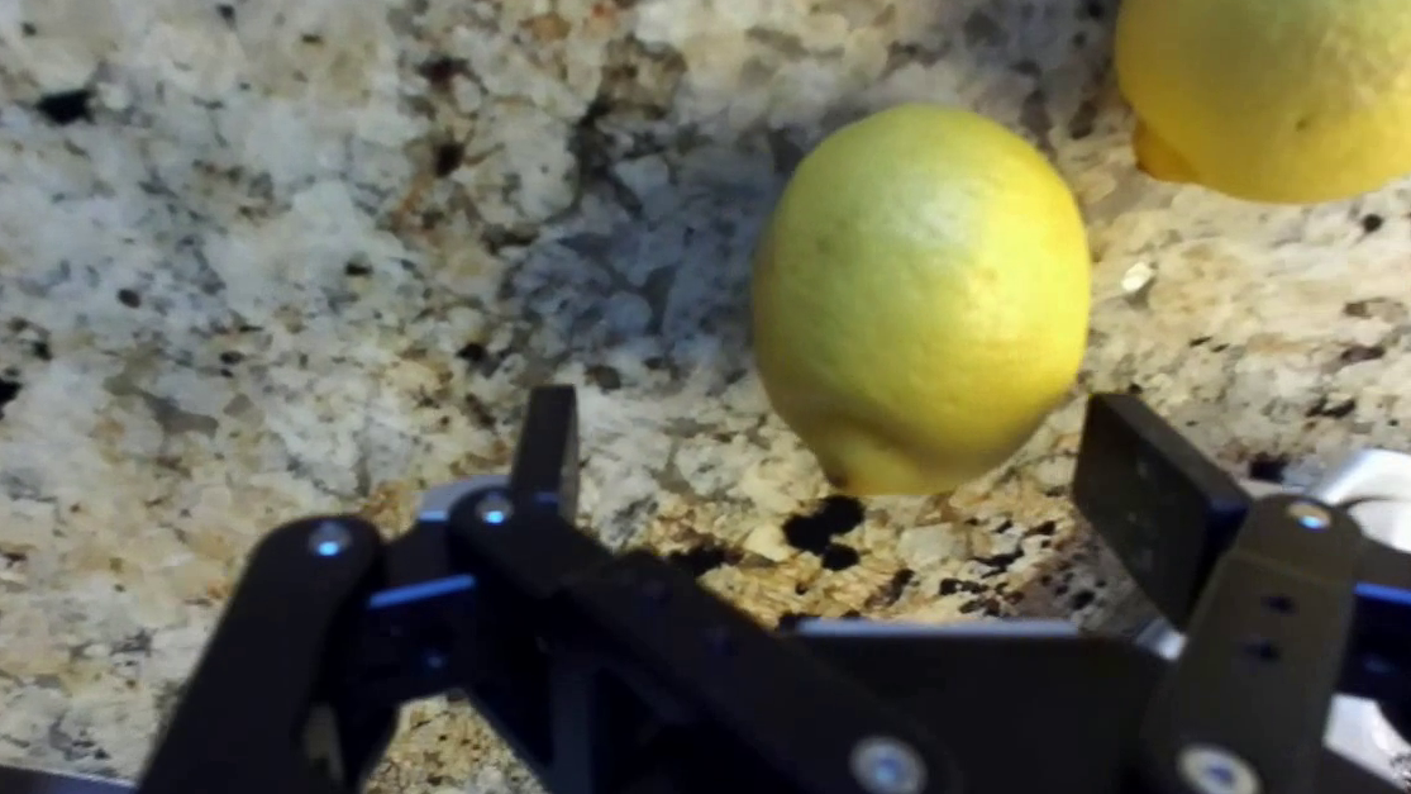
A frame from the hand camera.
Prompt: What's the minimum gripper opening that fits around the yellow lemon @ (920, 258)? Tell me briefly.
Response: The real-world width of the yellow lemon @ (920, 258) is close to 5.3 centimeters.

Prompt: What's the distance to the yellow lemon @ (920, 258) from the camera position? Tell me briefly.
Response: The camera is separated from the yellow lemon @ (920, 258) by 13.9 centimeters.

